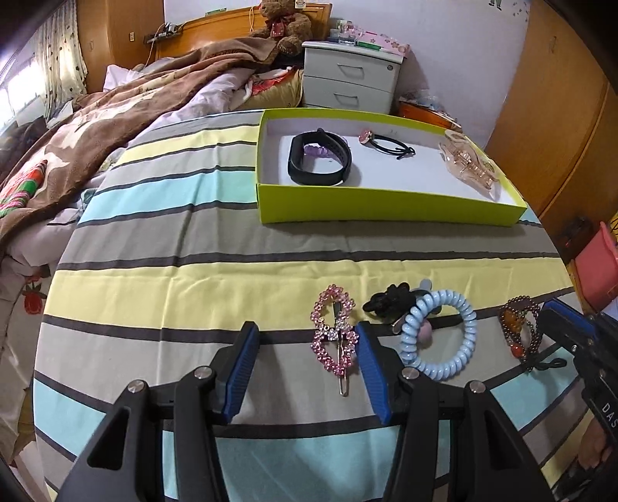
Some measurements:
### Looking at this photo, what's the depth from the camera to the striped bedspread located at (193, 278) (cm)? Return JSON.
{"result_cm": 14.0}

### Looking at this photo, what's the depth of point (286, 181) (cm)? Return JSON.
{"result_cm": 19.3}

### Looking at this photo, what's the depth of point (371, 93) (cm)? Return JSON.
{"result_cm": 75.4}

